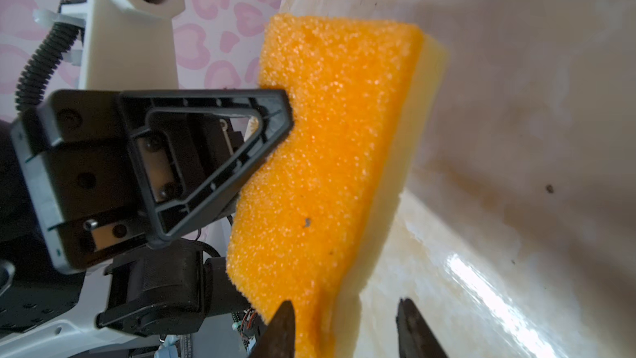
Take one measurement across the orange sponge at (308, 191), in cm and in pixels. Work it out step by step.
Real size ≈ 11.5 cm
Edges: (267, 319), (364, 20)
Apparent size = √((364 - 267)² + (319 - 20)²) = 314 px
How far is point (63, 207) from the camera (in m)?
0.107
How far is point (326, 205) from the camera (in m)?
0.099
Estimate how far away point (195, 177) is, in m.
0.131
